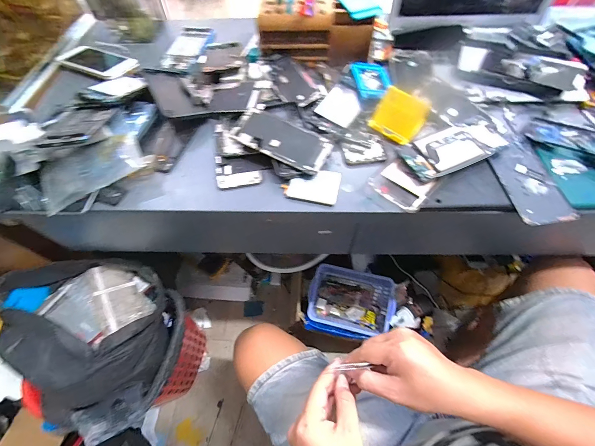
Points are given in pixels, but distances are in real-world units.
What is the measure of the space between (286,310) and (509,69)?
931 millimetres

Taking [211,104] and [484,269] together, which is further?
[484,269]

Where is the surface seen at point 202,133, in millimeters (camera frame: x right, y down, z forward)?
(-165, -156, 499)

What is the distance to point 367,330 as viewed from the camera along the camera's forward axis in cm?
79.2

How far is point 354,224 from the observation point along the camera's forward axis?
83.8cm

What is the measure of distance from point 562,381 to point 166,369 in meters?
0.750

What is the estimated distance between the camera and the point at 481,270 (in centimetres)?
77.1

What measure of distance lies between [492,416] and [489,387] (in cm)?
3.1

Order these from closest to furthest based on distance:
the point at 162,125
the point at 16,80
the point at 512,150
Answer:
the point at 512,150, the point at 162,125, the point at 16,80

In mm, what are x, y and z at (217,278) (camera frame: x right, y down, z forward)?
(-280, 193, 1002)

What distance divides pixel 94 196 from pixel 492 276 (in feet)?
3.002

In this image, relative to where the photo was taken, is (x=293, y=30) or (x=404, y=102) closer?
(x=404, y=102)

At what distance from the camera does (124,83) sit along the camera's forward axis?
0.501m

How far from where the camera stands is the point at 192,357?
843 mm

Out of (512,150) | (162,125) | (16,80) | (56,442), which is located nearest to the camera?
(512,150)

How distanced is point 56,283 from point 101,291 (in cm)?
15.5

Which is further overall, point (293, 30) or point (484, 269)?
point (484, 269)

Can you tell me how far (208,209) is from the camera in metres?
0.424

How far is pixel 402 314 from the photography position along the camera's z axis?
0.775 meters

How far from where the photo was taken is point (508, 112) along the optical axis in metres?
0.493

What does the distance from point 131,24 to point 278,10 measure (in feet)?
1.253

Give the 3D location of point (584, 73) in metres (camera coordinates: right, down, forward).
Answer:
(0.489, -0.256, 0.486)

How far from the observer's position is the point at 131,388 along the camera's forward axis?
0.650 m
